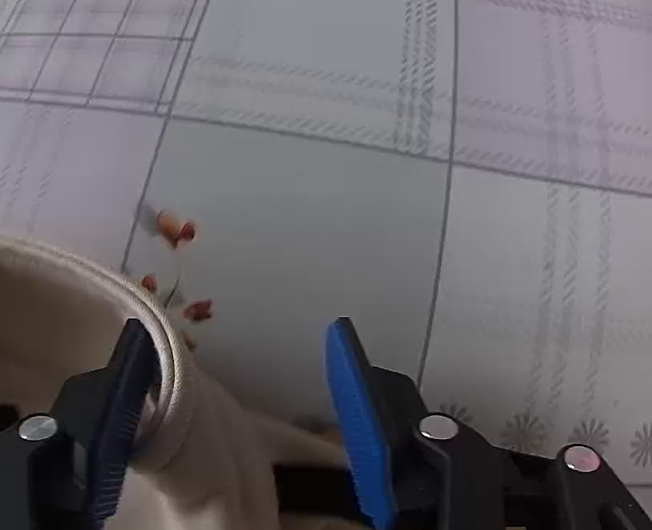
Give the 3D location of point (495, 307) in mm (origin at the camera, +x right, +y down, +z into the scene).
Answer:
(50, 13, 139)

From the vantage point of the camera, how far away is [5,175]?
0.147 m

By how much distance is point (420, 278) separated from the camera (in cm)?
14.2

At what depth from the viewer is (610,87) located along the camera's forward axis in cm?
15.0

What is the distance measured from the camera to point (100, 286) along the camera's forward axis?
0.099 m

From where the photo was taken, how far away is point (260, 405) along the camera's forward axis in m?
0.134

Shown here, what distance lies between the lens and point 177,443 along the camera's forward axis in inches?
3.61

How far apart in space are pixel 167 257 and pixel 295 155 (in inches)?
1.99

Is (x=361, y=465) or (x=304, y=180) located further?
(x=304, y=180)

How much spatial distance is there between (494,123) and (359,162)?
4.8cm

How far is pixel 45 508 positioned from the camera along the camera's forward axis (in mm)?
59

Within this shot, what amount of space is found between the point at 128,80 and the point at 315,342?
4.36 inches

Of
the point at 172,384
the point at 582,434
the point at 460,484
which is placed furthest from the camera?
the point at 582,434

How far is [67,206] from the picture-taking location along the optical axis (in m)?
0.145

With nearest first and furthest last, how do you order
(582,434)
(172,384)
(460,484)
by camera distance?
(460,484), (172,384), (582,434)

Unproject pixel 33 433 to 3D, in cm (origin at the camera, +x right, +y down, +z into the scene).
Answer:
(-4.7, 3.0, 6.8)

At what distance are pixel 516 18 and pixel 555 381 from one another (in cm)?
12.8

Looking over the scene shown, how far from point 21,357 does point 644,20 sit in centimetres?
25.8

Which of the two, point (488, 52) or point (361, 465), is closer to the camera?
point (361, 465)

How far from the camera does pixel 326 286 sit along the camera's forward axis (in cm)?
14.1

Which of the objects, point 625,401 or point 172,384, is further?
point 625,401

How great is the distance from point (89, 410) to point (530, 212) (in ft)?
0.431

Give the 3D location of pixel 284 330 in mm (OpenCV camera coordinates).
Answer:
(-11, 19, 139)
